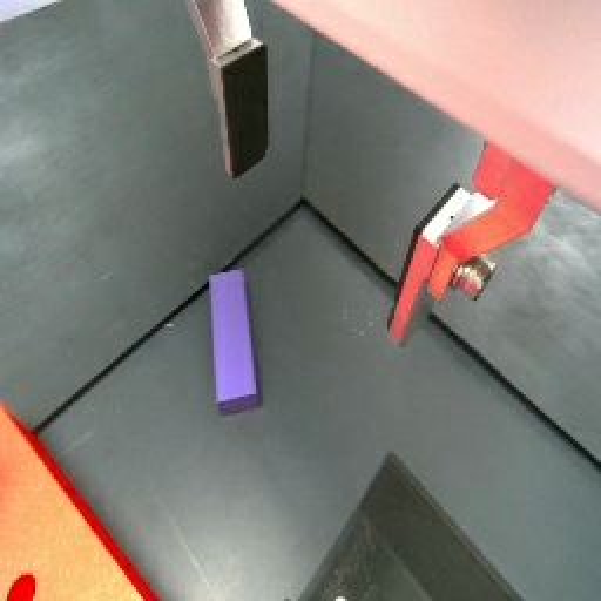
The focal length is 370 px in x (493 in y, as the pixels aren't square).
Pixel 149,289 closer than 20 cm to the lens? nope
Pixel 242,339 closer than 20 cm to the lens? nope
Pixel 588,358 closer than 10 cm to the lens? nope
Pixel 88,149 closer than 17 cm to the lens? nope
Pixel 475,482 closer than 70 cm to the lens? yep
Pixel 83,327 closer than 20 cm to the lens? nope
